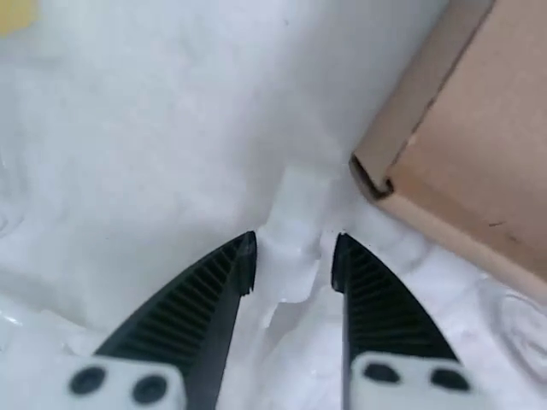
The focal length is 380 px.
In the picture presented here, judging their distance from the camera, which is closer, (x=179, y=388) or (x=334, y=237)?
(x=179, y=388)

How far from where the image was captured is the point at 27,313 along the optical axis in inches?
6.43

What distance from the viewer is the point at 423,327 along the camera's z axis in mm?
93

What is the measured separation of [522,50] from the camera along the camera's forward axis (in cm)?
13.3

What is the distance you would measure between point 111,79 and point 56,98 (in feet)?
0.07

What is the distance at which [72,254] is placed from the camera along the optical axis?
0.16m

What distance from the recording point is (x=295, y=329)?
161mm

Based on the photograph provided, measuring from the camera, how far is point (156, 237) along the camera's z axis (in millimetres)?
153

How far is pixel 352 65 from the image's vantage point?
138mm

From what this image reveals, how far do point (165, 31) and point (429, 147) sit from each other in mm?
104

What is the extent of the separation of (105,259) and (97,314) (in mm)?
26

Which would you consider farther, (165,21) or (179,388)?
(165,21)

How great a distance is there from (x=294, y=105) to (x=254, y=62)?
21 millimetres

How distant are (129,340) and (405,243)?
0.346ft

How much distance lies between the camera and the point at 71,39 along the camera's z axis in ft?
0.45

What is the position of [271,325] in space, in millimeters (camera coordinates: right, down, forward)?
(-4, 50, 161)

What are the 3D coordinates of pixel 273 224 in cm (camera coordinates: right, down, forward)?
(-0.3, 0.7, 14.9)

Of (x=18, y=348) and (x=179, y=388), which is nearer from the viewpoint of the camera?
(x=179, y=388)

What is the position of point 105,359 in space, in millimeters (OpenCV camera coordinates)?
(-35, 31, 78)

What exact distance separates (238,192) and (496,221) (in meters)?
0.10

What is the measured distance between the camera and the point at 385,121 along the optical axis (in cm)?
13.7
